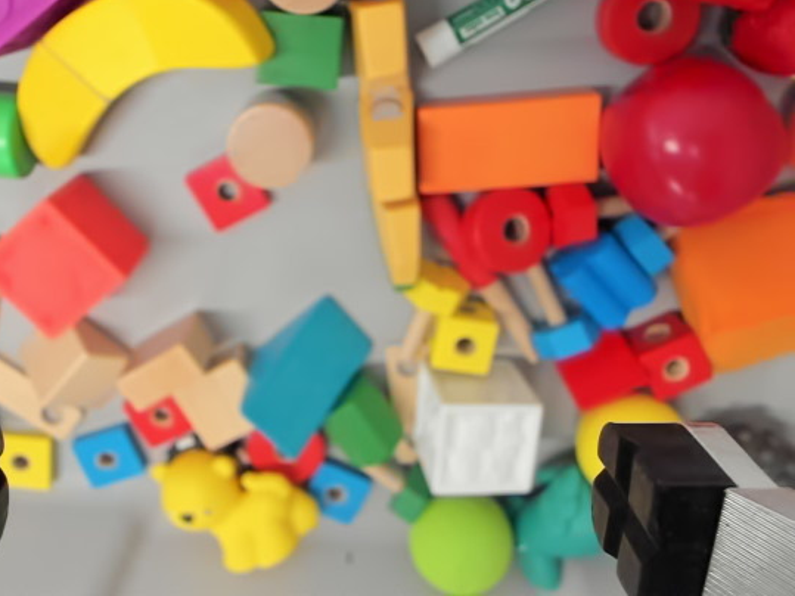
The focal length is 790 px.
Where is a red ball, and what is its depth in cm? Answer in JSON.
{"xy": [695, 142], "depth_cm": 33.6}
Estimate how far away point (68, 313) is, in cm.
38.5
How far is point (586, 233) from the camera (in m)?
0.39
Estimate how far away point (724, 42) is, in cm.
39.3
